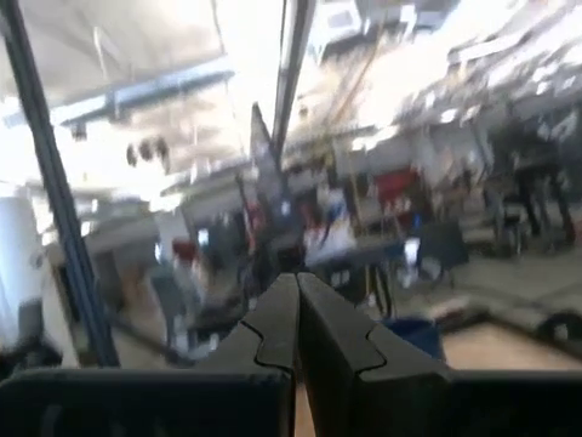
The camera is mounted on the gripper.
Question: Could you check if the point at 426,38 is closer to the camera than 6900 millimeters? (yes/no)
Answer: Yes

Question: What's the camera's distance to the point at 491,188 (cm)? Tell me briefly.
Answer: Along the camera's viewing axis, the point at 491,188 is 425.3 centimeters out.

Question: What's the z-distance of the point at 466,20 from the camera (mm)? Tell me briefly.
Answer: In camera coordinates, the point at 466,20 has a depth of 4066 millimeters.

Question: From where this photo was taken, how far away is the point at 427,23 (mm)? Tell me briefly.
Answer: The point at 427,23 lies at roughly 3910 millimeters from the camera.

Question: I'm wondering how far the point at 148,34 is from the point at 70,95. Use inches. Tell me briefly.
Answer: The 3D distance between the point at 70,95 and the point at 148,34 comes to 36.7 inches.

